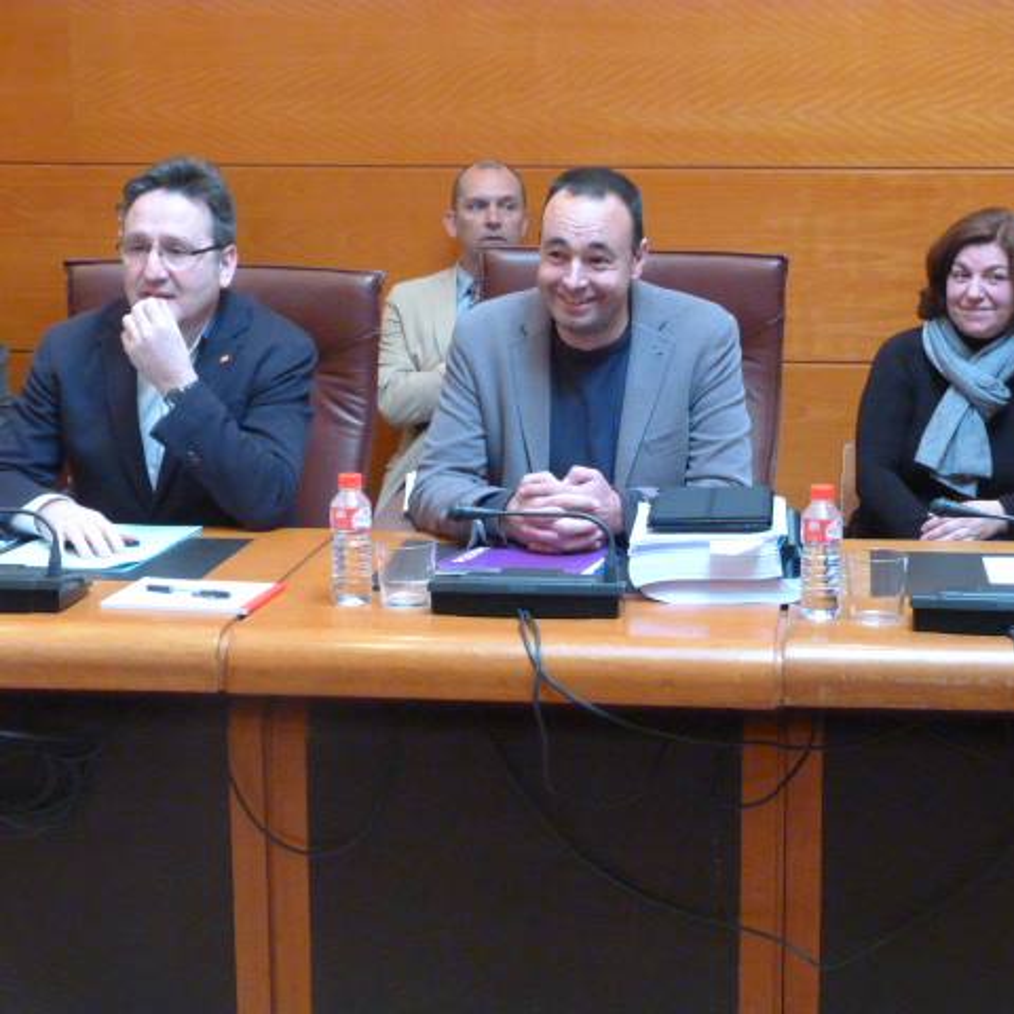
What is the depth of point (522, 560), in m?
2.188
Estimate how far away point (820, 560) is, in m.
2.031
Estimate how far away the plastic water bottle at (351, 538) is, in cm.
213.5
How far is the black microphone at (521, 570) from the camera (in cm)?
199.9
